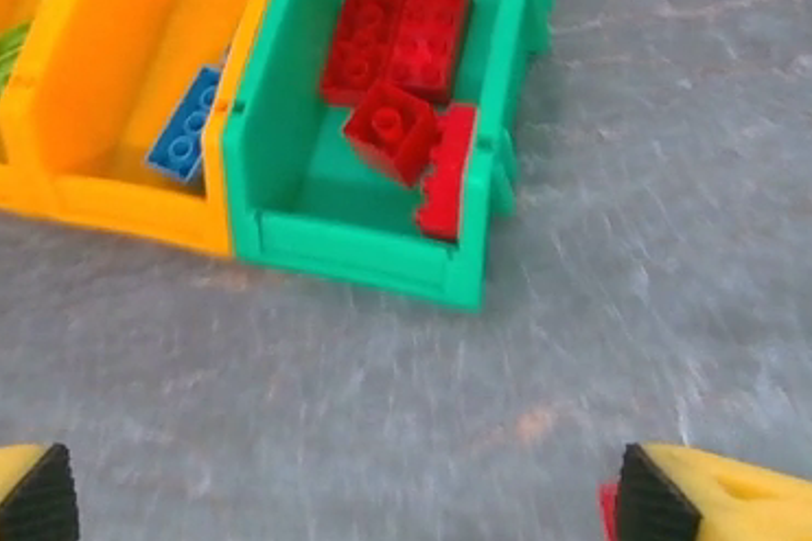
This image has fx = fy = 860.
> Does the green container seen at (x=296, y=163) need to move down or up in the image so that it reaches the red lego seen at (x=368, y=16)?
1: down
2: up
2
> To reach the blue lego seen at (x=174, y=156), does the red lego seen at (x=368, y=16) need to go left or right, judging by the image?
1: right
2: left
2
> Which direction, right or left, gets the green container seen at (x=296, y=163) over to the blue lego seen at (x=174, y=156)?
1: right
2: left
2
